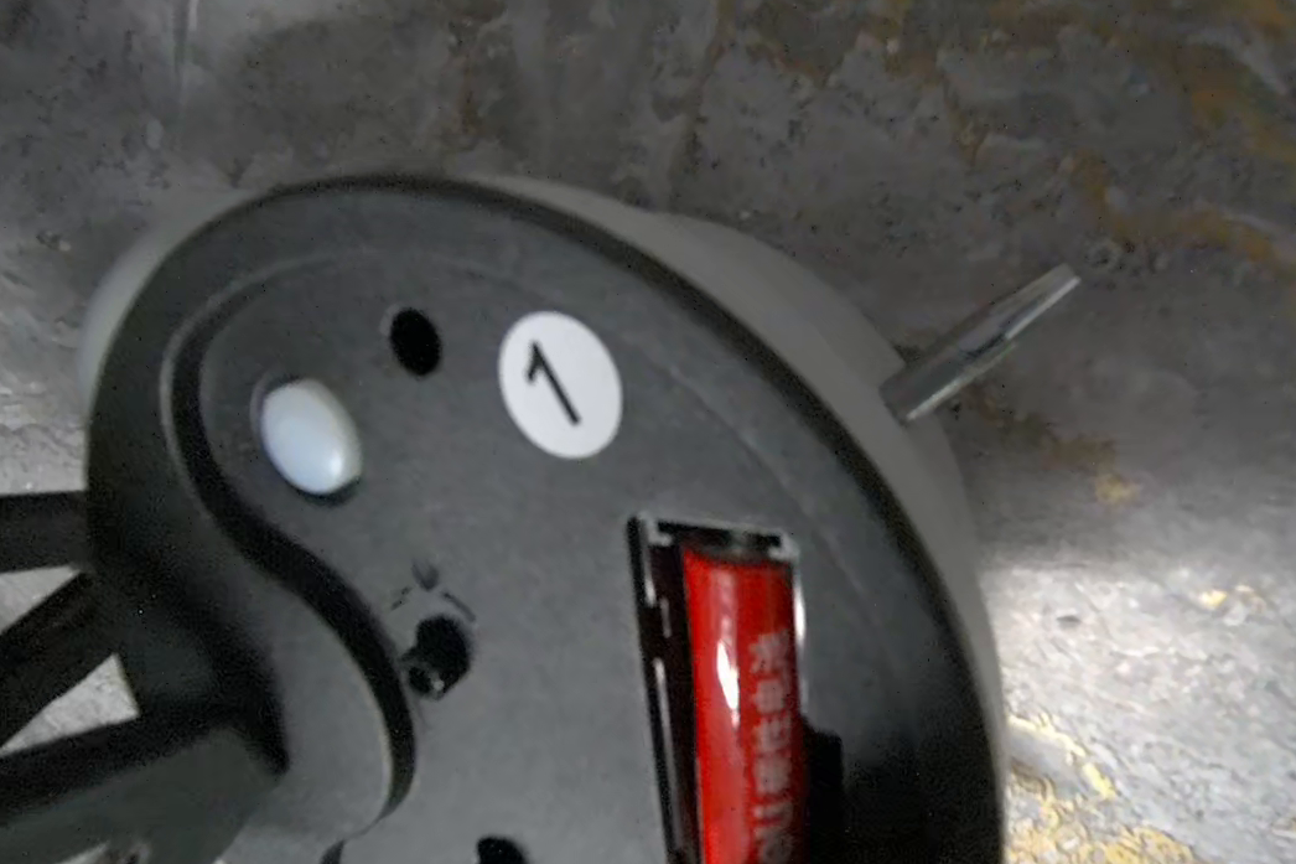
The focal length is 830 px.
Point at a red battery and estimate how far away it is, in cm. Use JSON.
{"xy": [739, 584], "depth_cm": 7.9}
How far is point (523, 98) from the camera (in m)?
0.123
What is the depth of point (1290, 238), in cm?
9.7
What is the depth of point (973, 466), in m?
0.119
